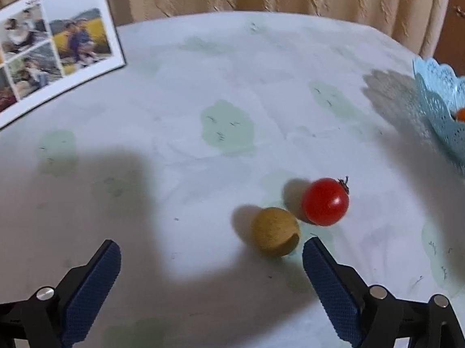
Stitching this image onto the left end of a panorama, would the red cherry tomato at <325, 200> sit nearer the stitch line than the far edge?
yes
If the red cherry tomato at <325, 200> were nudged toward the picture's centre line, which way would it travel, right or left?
left
